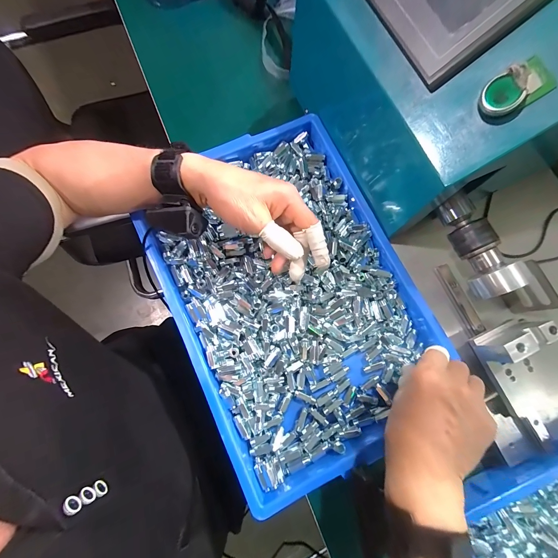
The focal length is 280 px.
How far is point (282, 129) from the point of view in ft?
1.279

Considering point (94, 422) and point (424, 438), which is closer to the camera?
point (424, 438)

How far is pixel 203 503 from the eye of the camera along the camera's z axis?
16.70 inches

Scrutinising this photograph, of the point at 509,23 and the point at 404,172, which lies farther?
the point at 404,172

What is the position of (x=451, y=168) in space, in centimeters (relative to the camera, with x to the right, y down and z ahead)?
(15.1, -9.6, 24.1)

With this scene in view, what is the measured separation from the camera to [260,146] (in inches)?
15.47

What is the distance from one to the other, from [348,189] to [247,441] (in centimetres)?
35.4

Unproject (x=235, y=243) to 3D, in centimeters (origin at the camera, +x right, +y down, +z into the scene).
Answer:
(-5.9, -4.8, 37.7)

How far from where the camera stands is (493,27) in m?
0.218

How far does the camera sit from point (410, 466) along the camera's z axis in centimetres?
24.0

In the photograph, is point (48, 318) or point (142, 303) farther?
point (142, 303)

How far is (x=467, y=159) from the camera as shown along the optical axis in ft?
0.773

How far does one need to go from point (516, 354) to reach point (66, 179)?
508 millimetres

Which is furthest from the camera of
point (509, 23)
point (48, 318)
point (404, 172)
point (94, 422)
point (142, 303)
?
point (142, 303)

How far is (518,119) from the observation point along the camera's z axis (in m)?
0.218

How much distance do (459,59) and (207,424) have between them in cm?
54.6

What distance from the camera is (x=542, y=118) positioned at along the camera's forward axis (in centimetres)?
21.0

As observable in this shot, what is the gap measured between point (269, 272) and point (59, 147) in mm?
280

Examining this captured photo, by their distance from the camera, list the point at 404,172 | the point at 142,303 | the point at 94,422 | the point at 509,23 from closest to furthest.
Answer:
the point at 509,23
the point at 94,422
the point at 404,172
the point at 142,303

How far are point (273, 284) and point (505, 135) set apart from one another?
26.0 centimetres

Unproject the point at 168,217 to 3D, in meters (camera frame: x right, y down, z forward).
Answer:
(-0.120, -0.067, 0.300)

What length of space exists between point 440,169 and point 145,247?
1.083 feet

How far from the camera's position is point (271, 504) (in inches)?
11.52
